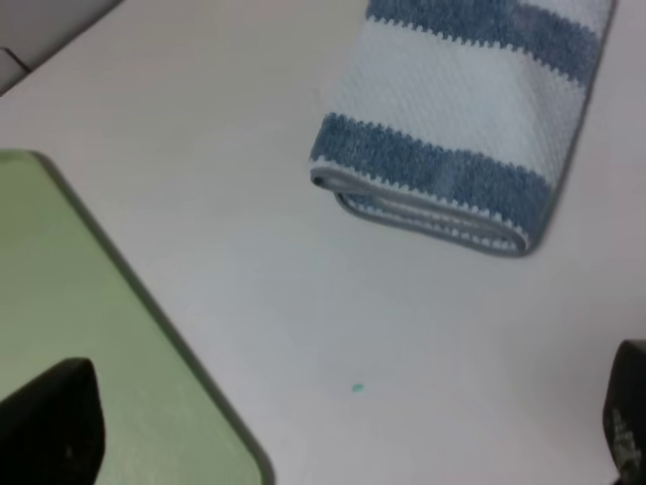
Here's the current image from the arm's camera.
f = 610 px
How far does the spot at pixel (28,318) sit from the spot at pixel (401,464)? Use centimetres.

32.2 centimetres

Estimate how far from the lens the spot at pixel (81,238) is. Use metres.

0.526 metres

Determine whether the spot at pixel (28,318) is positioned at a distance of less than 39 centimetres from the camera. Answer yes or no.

no

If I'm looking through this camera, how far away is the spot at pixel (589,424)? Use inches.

17.5 inches

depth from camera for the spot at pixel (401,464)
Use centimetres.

45.3 centimetres

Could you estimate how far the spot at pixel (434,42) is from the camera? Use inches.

19.7 inches

